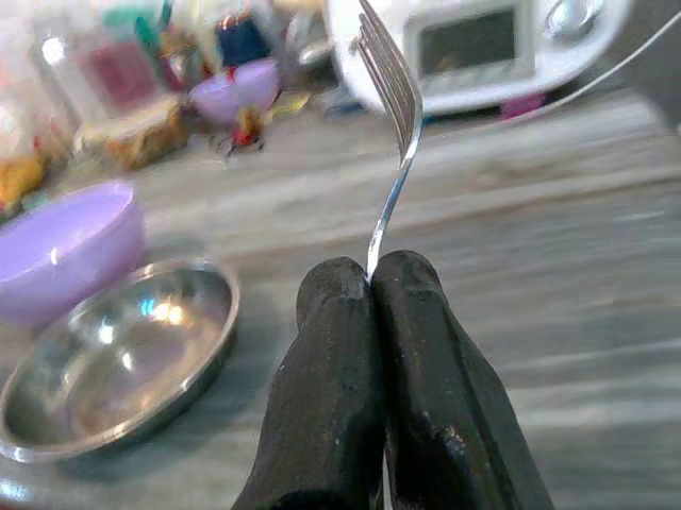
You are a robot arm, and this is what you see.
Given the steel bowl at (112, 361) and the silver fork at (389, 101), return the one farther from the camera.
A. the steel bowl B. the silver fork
A. the steel bowl
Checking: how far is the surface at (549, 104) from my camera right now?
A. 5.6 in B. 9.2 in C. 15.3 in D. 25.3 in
C. 15.3 in
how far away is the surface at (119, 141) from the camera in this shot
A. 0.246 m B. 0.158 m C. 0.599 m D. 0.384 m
C. 0.599 m
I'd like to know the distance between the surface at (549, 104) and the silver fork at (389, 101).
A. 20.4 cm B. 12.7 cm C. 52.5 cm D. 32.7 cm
D. 32.7 cm
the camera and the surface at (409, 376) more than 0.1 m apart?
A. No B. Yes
A. No
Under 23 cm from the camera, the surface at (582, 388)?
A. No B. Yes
B. Yes
